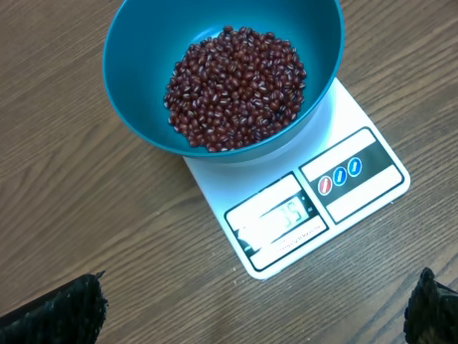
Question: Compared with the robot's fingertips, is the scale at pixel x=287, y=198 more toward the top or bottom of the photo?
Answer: Top.

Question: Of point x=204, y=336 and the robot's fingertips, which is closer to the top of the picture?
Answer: The robot's fingertips.

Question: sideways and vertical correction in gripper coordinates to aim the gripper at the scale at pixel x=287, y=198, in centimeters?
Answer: Right by 2.1cm, down by 5.8cm.

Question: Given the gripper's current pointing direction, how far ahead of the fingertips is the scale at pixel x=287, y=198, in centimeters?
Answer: 16.0cm.

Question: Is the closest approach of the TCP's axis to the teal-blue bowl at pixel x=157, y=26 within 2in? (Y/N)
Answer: N.

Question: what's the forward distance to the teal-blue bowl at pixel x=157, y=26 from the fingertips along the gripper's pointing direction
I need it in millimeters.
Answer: 218mm.

